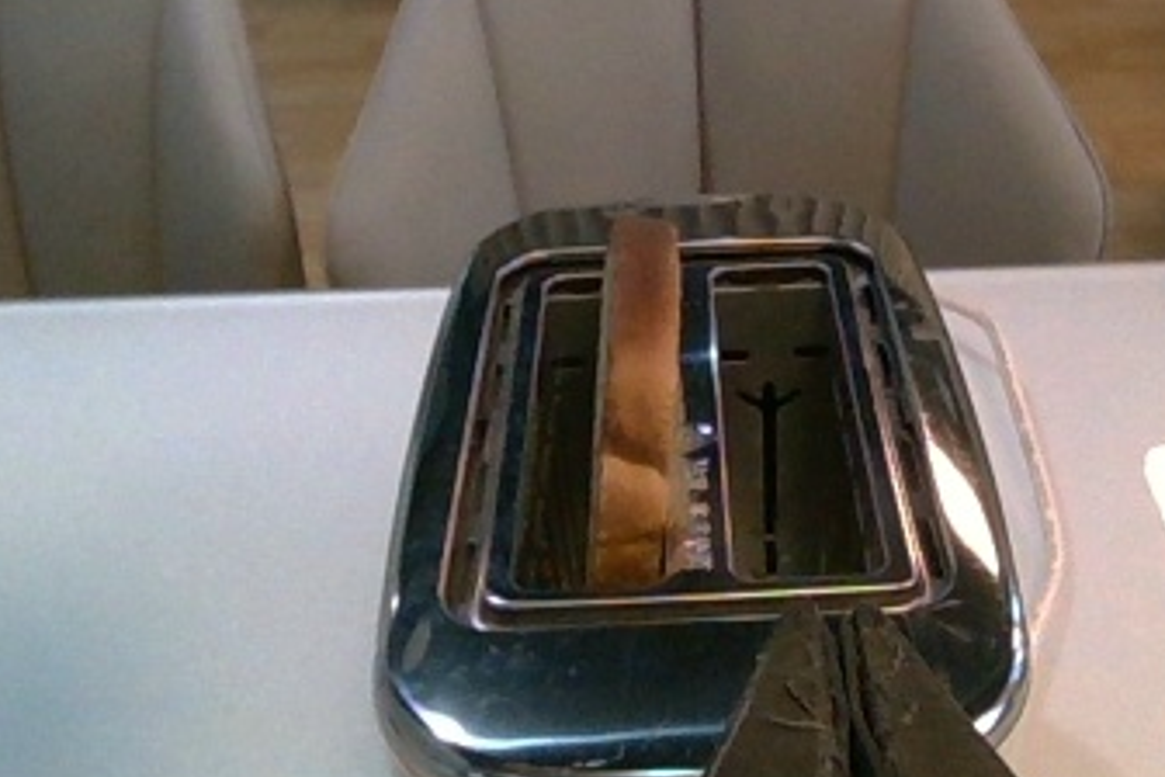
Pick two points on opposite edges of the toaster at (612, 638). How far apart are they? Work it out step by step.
Actual span: about 15.2 cm
Edges: (375, 693), (1011, 548)
Apparent span = sqrt((1011 - 375)^2 + (693 - 548)^2) = 652 px
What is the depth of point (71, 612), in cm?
58.7
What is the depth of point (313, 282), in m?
0.92
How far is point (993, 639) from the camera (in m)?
0.31
